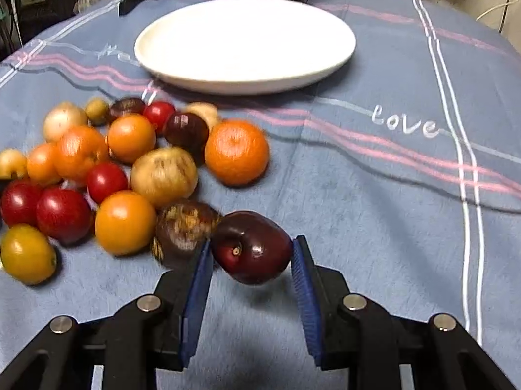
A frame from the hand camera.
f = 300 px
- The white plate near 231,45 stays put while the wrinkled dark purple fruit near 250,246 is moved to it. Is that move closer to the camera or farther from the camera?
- farther
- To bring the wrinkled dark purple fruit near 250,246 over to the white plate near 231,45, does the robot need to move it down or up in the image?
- up
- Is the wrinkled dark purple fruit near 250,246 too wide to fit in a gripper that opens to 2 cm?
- yes
